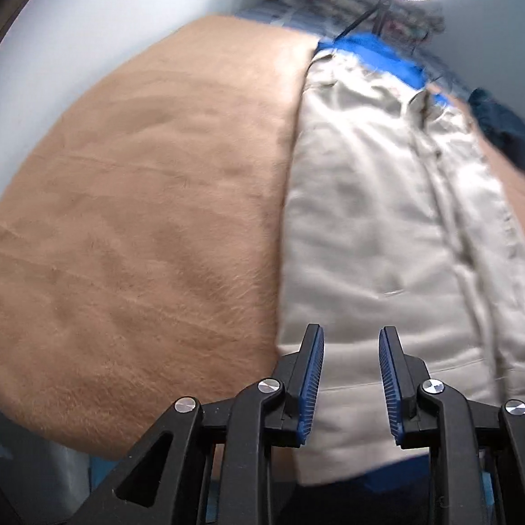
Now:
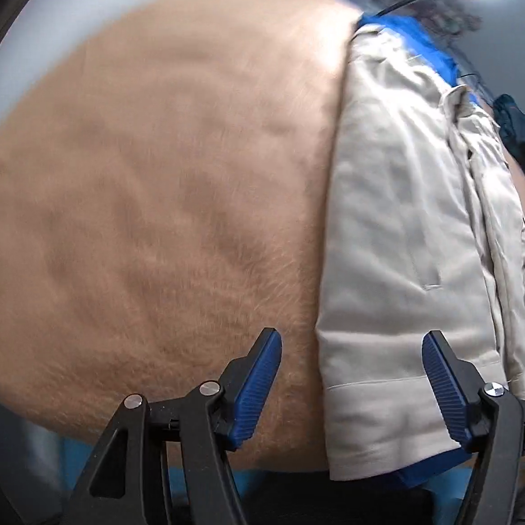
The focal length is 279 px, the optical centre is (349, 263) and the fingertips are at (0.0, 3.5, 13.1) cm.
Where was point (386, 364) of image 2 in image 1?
[343, 372]
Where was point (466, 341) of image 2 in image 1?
[437, 342]
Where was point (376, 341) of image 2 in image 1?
[333, 351]
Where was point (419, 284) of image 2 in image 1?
[377, 293]
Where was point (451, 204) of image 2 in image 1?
[415, 208]
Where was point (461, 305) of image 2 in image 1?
[430, 306]
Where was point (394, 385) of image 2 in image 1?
[353, 391]
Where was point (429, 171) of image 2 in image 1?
[387, 181]
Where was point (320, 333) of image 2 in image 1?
[280, 349]
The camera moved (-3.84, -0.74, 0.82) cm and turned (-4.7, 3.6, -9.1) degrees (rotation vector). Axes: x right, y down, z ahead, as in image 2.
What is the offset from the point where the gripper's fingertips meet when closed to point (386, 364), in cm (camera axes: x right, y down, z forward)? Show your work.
Match in image 1: (343, 372)
Lens distortion: small
Without the rotation = (343, 372) rotated by (4.7, -3.6, 9.1) degrees = (311, 343)
Disparity in x = 311 - 386 = -75 px
Pixels from centre = 311 - 349 = -38 px
Depth = (focal length * move right - pixels from centre * move ahead) / disparity = (279 * (-3.84) - (-38) * 0.82) / (-75) = (-1071.36 - (-31.16)) / (-75) = -1040.2 / (-75) = 13.9 cm
Right of the camera ≈ 1.9 cm
Down from the camera ≈ 5.3 cm
From the fingertips = (right, down, depth) - fingertips = (1.9, 5.3, 13.9) - (0.0, 3.5, 13.1) = (1.9, 1.8, 0.8) cm
Between the fingers? no
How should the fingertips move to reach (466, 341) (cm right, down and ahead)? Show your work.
Match in image 1: (437, 342)
Lens distortion: too large to triangulate
Depth ≈ 16.9 cm
Right of the camera ≈ 7.8 cm
Down from the camera ≈ 5.2 cm
From the fingertips = (right, down, depth) - fingertips = (7.8, 5.2, 16.9) - (0.0, 3.5, 13.1) = (7.8, 1.7, 3.8) cm
Between the fingers? no
